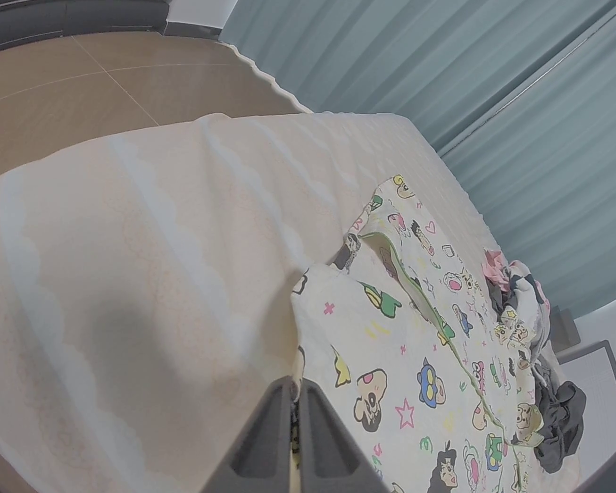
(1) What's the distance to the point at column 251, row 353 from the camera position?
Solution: Around 11.7 cm
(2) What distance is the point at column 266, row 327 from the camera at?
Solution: Around 13.0 cm
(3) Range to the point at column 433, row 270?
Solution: Around 33.2 cm
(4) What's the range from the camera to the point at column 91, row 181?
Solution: Around 10.6 cm
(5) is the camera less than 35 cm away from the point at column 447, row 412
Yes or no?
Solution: Yes
